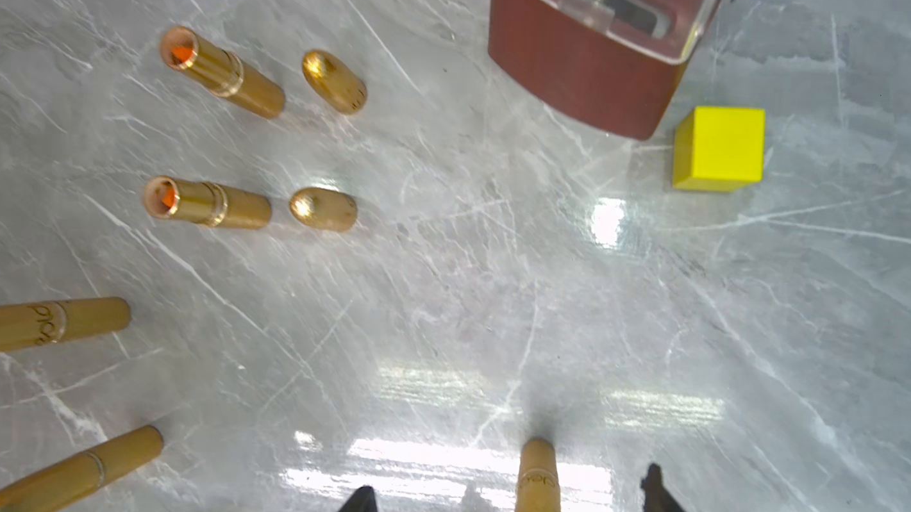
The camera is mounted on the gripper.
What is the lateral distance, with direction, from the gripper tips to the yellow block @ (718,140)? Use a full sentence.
Lining my fingers up with the yellow block @ (718,140) takes a sideways move of 0.087 metres to the right.
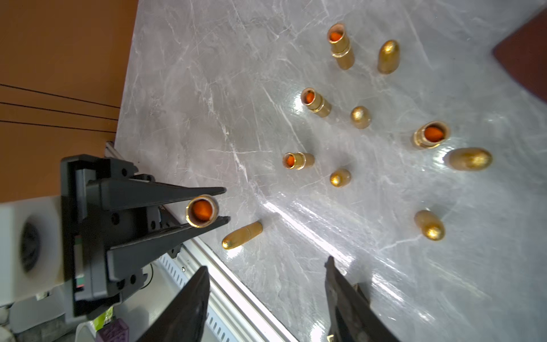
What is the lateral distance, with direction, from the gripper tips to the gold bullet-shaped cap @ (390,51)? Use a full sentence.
Lining my fingers up with the gold bullet-shaped cap @ (390,51) takes a sideways move of 0.109 metres to the right.
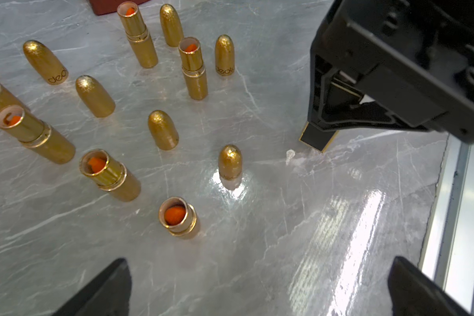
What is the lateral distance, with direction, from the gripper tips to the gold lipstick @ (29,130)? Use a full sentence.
Lining my fingers up with the gold lipstick @ (29,130) takes a sideways move of 0.150 metres to the left.
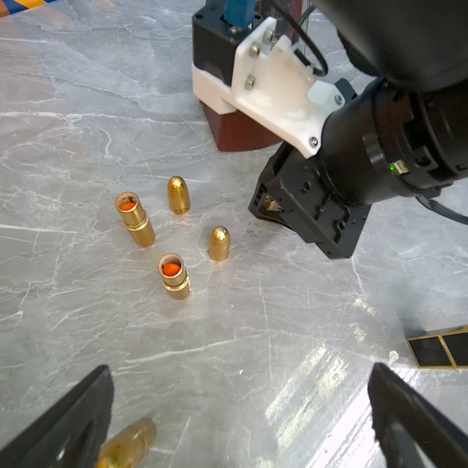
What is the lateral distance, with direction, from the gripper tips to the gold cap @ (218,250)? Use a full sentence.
Lining my fingers up with the gold cap @ (218,250) takes a sideways move of 0.021 metres to the left.
